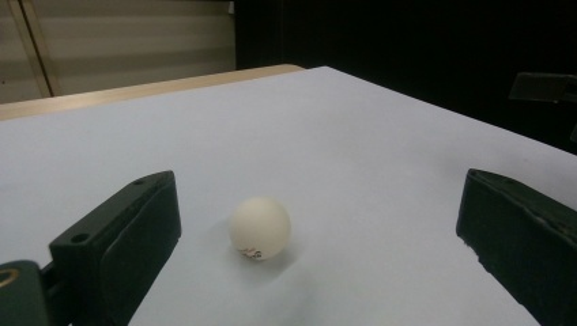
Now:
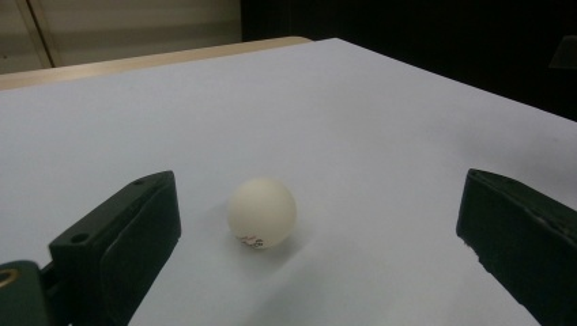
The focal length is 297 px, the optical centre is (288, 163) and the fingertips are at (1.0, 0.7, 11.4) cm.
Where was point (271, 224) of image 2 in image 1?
[269, 237]
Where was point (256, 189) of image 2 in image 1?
[255, 206]
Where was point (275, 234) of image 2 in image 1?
[273, 246]
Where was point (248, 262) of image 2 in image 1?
[247, 272]
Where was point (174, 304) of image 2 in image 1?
[181, 310]
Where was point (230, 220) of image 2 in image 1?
[232, 235]
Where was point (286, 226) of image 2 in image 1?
[283, 239]
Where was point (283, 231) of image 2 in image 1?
[280, 243]
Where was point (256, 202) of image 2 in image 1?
[256, 218]
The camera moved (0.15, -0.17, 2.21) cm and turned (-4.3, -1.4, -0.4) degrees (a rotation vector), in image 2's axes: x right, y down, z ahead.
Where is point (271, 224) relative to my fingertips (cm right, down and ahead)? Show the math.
In image 1: (269, 237)
Lens distortion: small
Corrected for the turn = (269, 237) rotated by (4.3, 1.4, 0.4) degrees = (276, 214)
Shift in y = 214 − 224 = -10 px
Pixels from centre = 214 − 163 = 51 px
Depth = (focal length × move down − pixels from centre × move ahead) ÷ shift = (297 × (-0.17) − 51 × 2.21) ÷ (-10) = (-50.49 − 112.71) ÷ (-10) = -163.2 ÷ (-10) = 16.3 cm
Right of the camera = (x − centre x) × depth ÷ focal length = (271 − 288) × 16.3 ÷ 297 = -0.9 cm
Down from the camera = (y − centre y) × depth ÷ focal length = (224 − 163) × 16.3 ÷ 297 = 3.3 cm
Offset = (right, down, depth) − fingertips = (-0.9, 3.3, 16.3) − (1.0, 0.7, 11.4) = (-1.9, 2.6, 4.9) cm
Is that point where the fingertips would close? no
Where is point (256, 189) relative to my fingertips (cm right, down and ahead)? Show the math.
In image 1: (255, 206)
Lens distortion: small
Corrected for the turn = (255, 206) rotated by (4.3, 1.4, 0.4) degrees = (262, 183)
Shift in x = 262 − 256 = 6 px, too small to triangulate
Depth ≈ 16.0 cm
Right of the camera = (x − centre x) × depth ÷ focal length = (256 − 288) × 16.0 ÷ 297 = -1.7 cm
Down from the camera = (y − centre y) × depth ÷ focal length = (189 − 163) × 16.0 ÷ 297 = 1.4 cm
Offset = (right, down, depth) − fingertips = (-1.7, 1.4, 16.0) − (1.0, 0.7, 11.4) = (-2.7, 0.7, 4.6) cm
Is that point where the fingertips would close? no
